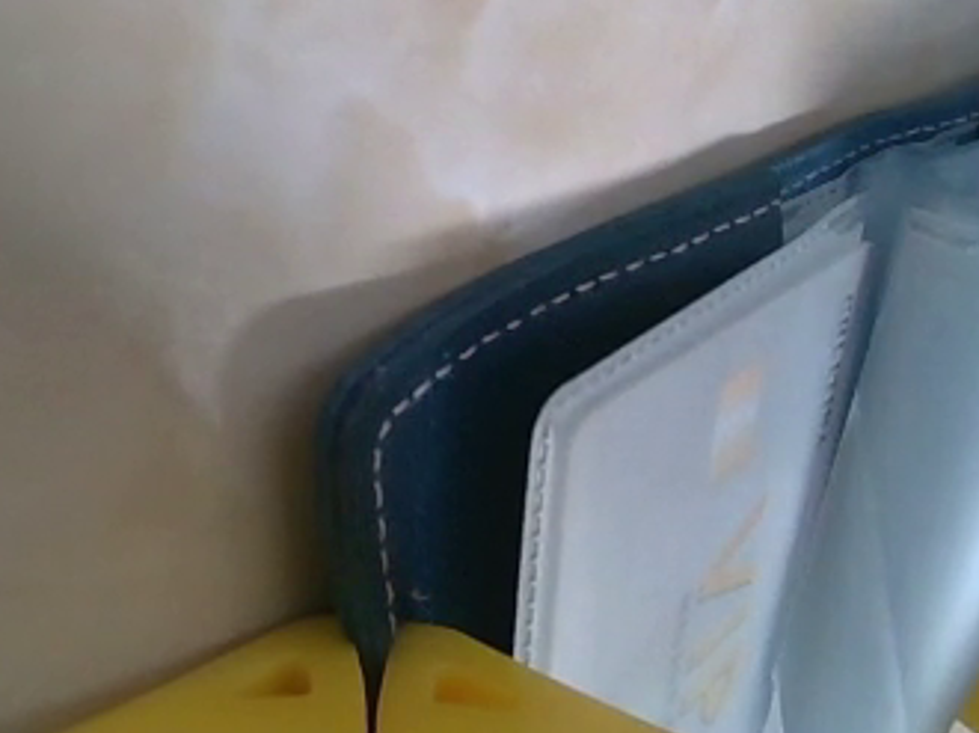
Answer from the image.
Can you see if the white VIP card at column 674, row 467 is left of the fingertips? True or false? false
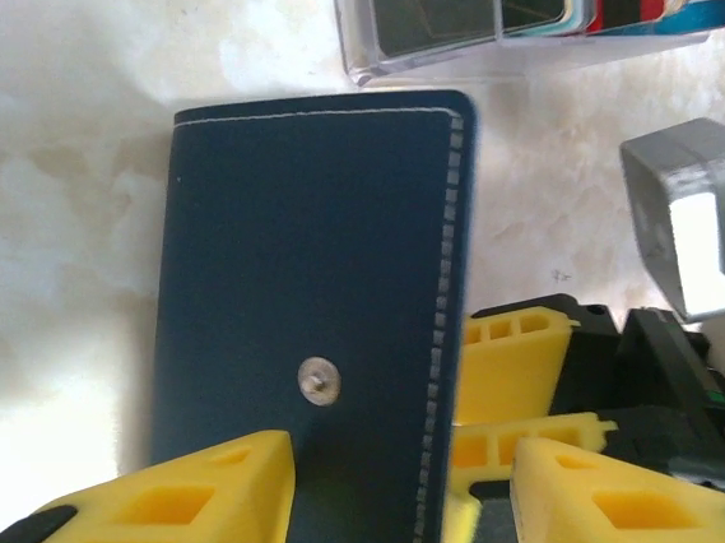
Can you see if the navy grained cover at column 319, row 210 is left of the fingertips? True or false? true
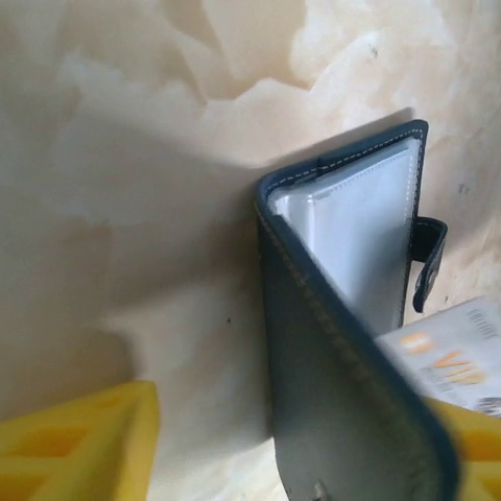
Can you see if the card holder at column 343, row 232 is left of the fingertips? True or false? false
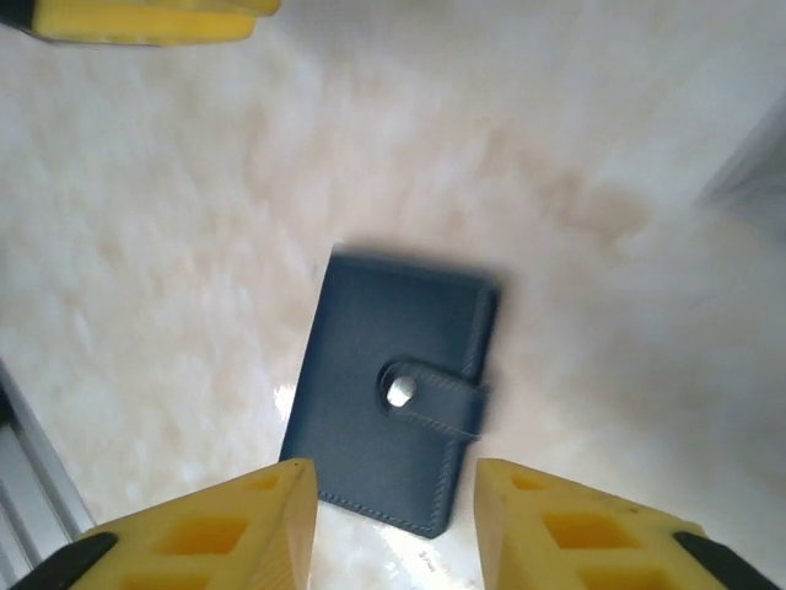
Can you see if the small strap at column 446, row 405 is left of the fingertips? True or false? false
